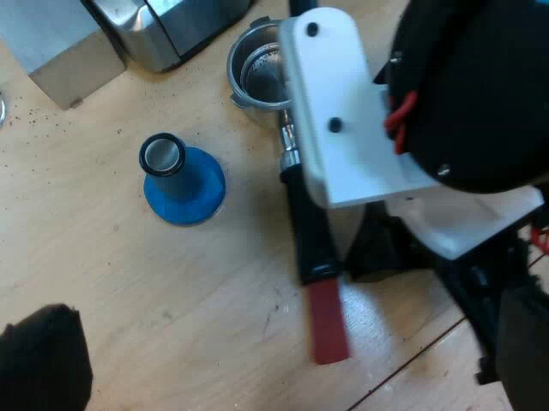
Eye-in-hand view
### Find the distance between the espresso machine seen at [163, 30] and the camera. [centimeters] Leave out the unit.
31.3

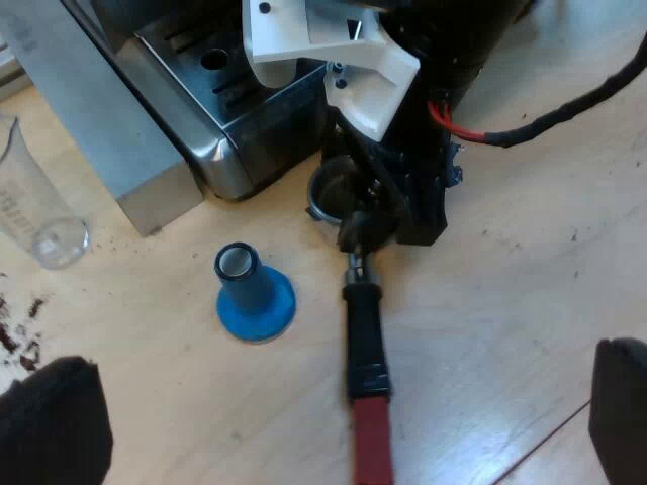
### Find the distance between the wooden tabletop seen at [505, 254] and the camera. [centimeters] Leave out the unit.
40.7

